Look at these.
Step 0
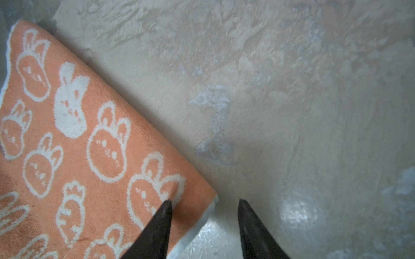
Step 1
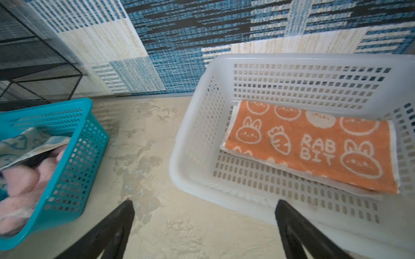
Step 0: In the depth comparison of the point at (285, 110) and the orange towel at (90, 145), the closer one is the point at (285, 110).
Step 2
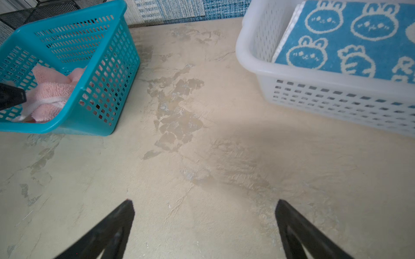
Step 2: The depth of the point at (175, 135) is 0.255 m.
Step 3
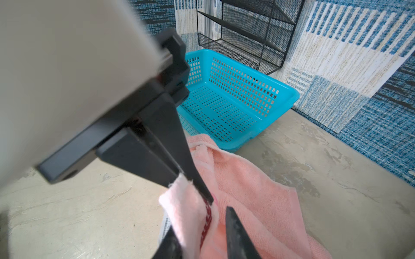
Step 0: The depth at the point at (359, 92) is 0.090 m.
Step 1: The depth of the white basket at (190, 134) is 0.240 m.
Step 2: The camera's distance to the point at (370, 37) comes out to 0.200 m.
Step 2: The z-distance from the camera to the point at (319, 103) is 0.173 m.
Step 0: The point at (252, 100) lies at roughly 0.106 m from the camera.
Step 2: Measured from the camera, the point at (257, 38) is 0.176 m away.
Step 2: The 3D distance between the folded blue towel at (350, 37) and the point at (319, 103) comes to 0.119 m.
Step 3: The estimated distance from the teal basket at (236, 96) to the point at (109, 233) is 0.426 m.
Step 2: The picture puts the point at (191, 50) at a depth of 0.334 m.
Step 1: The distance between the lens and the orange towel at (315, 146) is 0.264 m.
